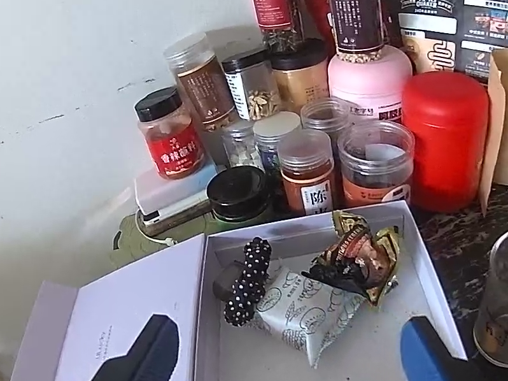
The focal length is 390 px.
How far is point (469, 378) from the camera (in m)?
0.08
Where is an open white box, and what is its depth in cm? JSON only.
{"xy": [296, 375], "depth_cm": 34.8}
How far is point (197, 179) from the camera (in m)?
0.51
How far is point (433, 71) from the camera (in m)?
0.46
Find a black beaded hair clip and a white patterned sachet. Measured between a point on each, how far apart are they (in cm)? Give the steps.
Black beaded hair clip: pixel (249, 280), depth ~ 37.0 cm
White patterned sachet: pixel (309, 315), depth ~ 34.5 cm
Difference in the image plane ~ 6.3 cm
Depth difference = 37.0 - 34.5 = 2.5 cm
Straight-line distance = sqrt(difference in the image plane**2 + depth difference**2) = sqrt(6.3**2 + 2.5**2) = 6.8 cm
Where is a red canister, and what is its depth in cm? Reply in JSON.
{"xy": [446, 139], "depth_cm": 39.7}
